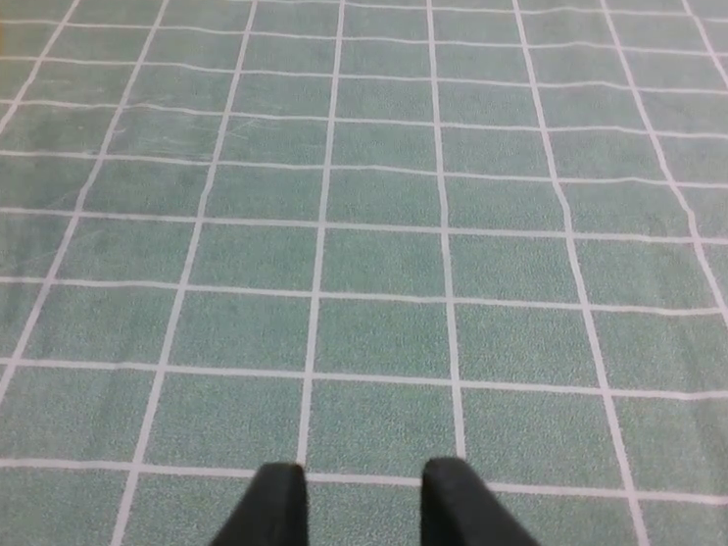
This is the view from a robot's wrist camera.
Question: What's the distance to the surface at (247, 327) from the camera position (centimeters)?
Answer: 30.9 cm

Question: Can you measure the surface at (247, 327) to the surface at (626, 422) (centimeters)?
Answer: 13.0 cm

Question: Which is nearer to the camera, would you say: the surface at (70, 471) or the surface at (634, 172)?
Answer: The surface at (70, 471)

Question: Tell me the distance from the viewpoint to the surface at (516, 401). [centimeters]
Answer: 29.0 cm

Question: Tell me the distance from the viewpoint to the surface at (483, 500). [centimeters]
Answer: 9.9 cm

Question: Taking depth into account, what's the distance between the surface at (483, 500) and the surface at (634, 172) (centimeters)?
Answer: 31.8 cm

